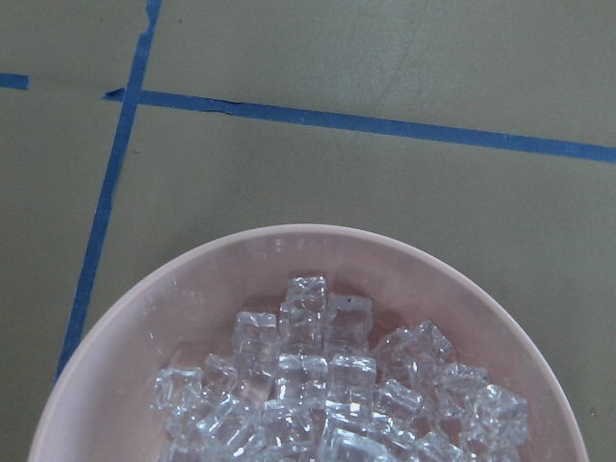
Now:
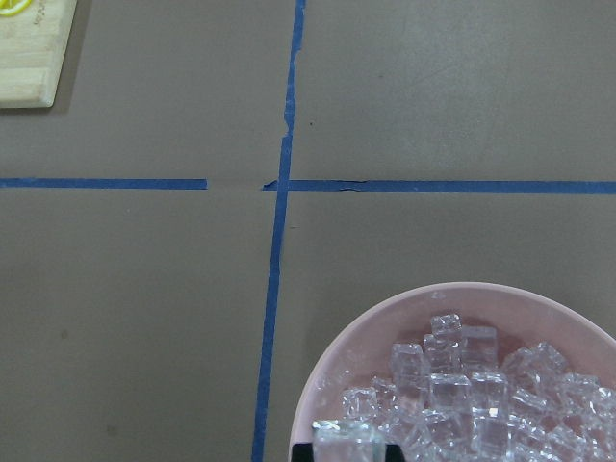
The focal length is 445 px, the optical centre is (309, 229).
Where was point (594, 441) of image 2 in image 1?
[473, 454]
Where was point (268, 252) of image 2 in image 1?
[99, 181]
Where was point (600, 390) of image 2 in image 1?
[488, 388]
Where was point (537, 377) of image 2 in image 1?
[414, 366]
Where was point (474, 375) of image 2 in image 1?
[337, 359]
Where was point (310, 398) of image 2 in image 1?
[81, 380]
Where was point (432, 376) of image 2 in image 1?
[281, 357]
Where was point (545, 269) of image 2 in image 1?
[444, 234]
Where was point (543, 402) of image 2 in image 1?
[417, 399]
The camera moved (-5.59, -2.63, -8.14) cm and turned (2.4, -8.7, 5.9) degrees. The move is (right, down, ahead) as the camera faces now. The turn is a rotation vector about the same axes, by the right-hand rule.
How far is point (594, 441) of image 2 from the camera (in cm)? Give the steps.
In image 1: (473, 454)
Lens distortion: small
With the camera's turn undone = (473, 454) rotated by (-2.4, 8.7, -5.9) degrees = (586, 473)
Parallax in y = 473 - 441 = 32 px
Pixels from centre = 473 - 229 = 244 px
Depth = (focal length × move down - pixels from centre × move ahead) / parallax = (445 × (-2.63) - 244 × (-8.14)) / 32 = (-1170.35 - (-1986.16)) / 32 = 815.81 / 32 = 25.5 cm
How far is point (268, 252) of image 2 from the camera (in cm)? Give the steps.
In image 1: (99, 181)
Lens distortion: small
With the camera's turn undone = (99, 181) rotated by (-2.4, 8.7, -5.9) degrees = (174, 219)
Parallax in x = 174 - 268 = -94 px
Pixels from centre = 174 - 309 = -135 px
Depth = (focal length × move right - pixels from centre × move ahead) / parallax = (445 × (-5.59) - (-135) × (-8.14)) / (-94) = (-2487.55 - 1098.9) / (-94) = -3586.45 / (-94) = 38.2 cm
